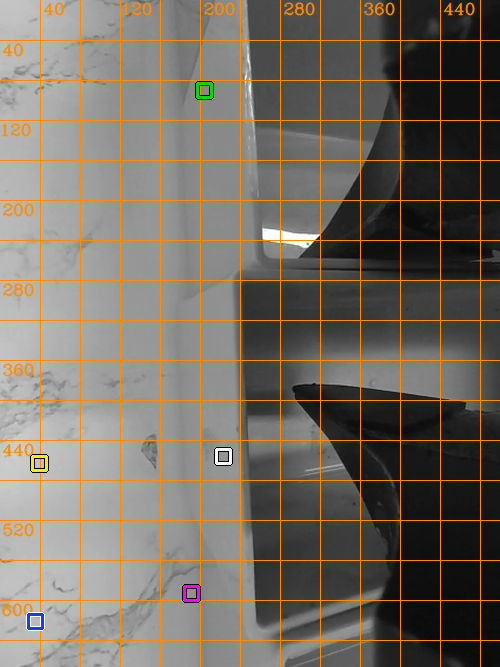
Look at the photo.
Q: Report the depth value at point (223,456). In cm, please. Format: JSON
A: {"result_cm": 9.5}
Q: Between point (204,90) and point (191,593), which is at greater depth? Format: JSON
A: {"result": "point (191,593)"}
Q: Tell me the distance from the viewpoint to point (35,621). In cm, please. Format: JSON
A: {"result_cm": 13.0}
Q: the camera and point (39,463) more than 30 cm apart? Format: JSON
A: {"result": false}
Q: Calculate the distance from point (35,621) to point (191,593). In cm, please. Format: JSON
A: {"result_cm": 5.0}
